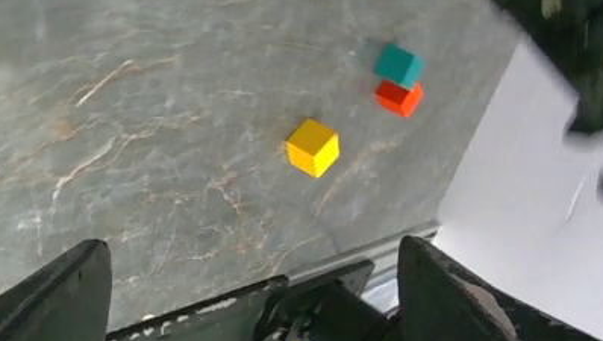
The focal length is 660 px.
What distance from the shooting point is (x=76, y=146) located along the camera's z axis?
0.294 meters

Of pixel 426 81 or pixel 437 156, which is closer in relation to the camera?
pixel 426 81

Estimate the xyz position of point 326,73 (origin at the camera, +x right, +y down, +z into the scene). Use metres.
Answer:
(0.016, -0.066, 0.449)

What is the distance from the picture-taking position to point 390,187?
2.180ft

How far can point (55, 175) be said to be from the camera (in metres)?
0.292

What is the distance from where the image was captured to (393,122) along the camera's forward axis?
1.936 ft

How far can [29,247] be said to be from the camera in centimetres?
30.1

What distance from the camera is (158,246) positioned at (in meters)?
0.386

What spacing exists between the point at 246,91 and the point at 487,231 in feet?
1.838

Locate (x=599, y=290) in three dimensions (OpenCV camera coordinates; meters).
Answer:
(0.349, 0.141, 0.794)

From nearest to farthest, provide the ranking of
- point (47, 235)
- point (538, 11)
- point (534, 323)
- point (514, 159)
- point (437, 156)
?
point (534, 323), point (538, 11), point (47, 235), point (437, 156), point (514, 159)

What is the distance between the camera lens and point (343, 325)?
60.7cm

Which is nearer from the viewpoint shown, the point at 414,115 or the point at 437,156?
the point at 414,115

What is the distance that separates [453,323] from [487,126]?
76.3 centimetres

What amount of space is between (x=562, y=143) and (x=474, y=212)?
0.456 ft

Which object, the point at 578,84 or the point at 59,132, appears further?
the point at 59,132

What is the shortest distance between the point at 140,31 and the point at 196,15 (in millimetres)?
36

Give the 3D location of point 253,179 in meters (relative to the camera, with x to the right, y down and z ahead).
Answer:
(-0.033, 0.006, 0.439)

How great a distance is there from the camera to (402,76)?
50.1 cm

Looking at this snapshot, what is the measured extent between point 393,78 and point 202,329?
23.7cm

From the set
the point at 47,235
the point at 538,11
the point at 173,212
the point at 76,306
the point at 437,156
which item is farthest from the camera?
the point at 437,156

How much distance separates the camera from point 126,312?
15.42 inches

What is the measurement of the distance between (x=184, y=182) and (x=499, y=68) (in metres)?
0.513
